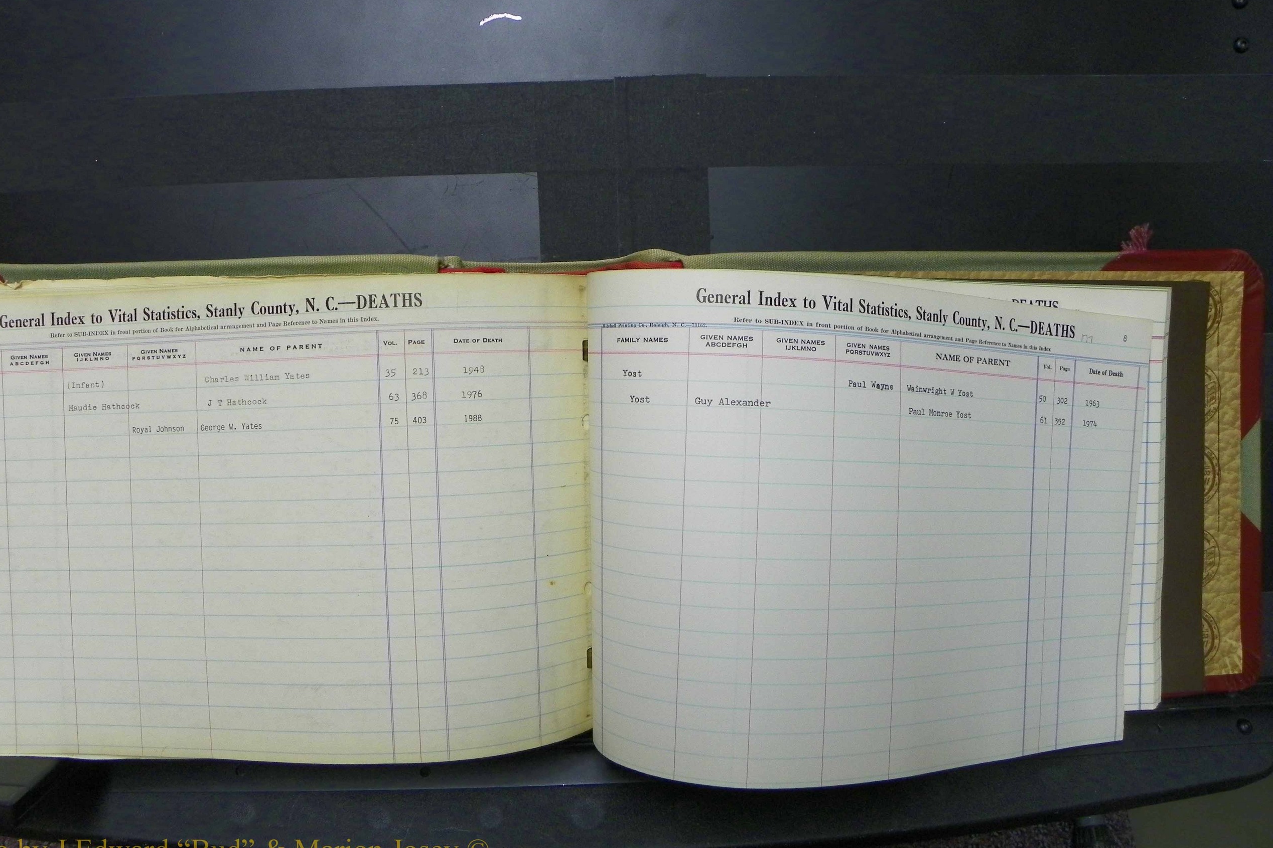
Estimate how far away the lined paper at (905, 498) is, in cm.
50.0
